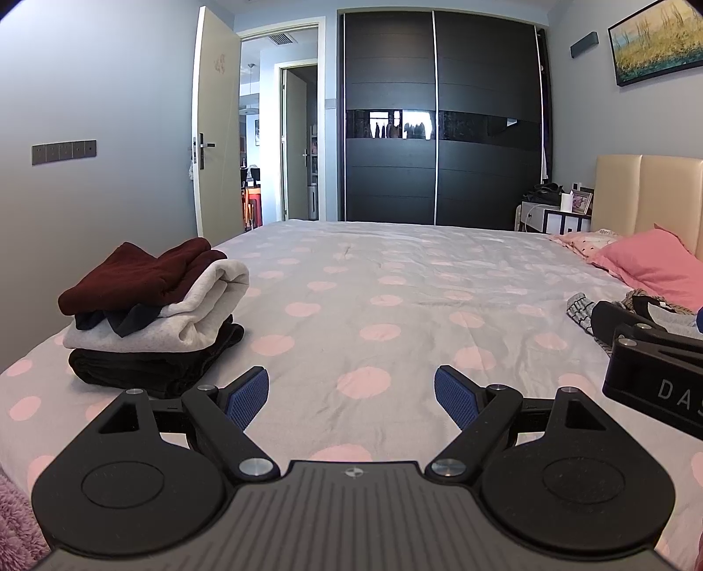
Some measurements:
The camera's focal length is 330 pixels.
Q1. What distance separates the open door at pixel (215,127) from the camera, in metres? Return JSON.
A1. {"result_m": 2.071}

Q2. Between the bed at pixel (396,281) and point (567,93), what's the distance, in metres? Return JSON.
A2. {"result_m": 2.281}

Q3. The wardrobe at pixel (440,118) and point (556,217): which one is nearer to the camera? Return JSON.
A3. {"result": "point (556,217)"}

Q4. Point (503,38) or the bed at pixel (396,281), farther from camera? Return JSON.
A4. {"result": "point (503,38)"}

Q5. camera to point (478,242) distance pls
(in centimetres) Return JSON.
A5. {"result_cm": 132.0}

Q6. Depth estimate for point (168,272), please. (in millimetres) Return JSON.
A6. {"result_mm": 392}

